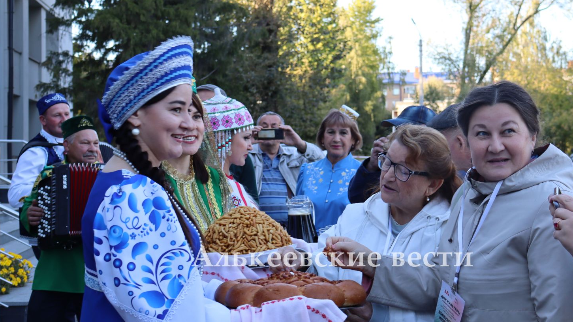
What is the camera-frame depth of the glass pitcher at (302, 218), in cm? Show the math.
Edge pixels: (303, 195), (305, 240)
Actual size parallel to the image plane ≈ 28.8 cm
Size in pixels = √((305 − 303)² + (240 − 195)²) = 45 px
Focal length ≈ 610 px
Depth = focal length × actual size ÷ size in pixels = 610 × 28.8 ÷ 45 = 390.4 cm
